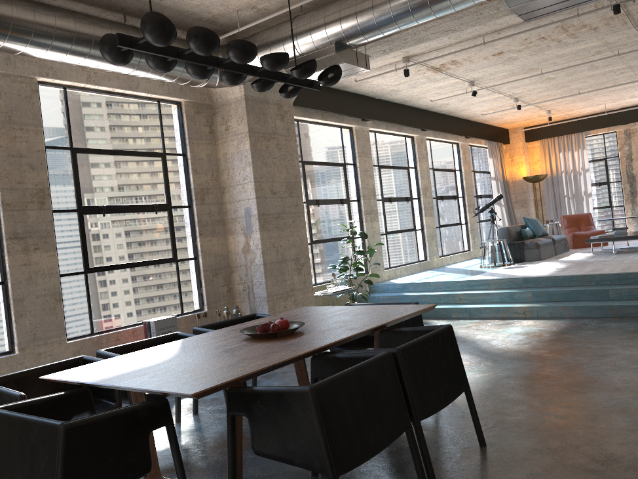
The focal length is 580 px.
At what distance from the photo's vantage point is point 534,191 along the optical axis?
15858mm

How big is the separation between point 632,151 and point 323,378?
45.4 ft

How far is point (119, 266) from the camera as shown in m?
6.15

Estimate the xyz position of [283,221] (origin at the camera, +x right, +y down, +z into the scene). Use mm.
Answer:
(-445, -229, 7366)

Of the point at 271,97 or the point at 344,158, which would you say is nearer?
the point at 271,97

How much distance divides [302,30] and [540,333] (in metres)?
4.19

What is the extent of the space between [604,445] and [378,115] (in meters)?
7.65

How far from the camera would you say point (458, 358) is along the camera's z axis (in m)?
3.53

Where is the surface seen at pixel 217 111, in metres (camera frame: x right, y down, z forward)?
(-1.27, -1.60, 7.27)

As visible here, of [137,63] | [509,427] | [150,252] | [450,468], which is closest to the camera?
[450,468]

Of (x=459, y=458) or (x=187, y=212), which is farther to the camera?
(x=187, y=212)

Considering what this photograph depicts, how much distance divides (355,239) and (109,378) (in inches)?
277

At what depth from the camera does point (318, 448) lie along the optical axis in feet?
8.04

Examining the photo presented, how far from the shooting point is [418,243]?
455 inches

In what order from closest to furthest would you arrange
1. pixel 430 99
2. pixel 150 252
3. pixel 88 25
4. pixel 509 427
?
pixel 509 427, pixel 88 25, pixel 150 252, pixel 430 99

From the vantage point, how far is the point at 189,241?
695 cm

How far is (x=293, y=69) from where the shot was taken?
163 inches

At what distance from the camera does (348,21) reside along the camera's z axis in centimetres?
545

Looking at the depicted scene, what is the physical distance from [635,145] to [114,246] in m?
13.1

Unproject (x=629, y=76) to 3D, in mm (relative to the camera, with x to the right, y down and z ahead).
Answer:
(5758, -3016, 10749)

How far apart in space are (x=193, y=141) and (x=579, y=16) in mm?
4766

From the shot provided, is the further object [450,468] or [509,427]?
[509,427]

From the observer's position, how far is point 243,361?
3049 mm
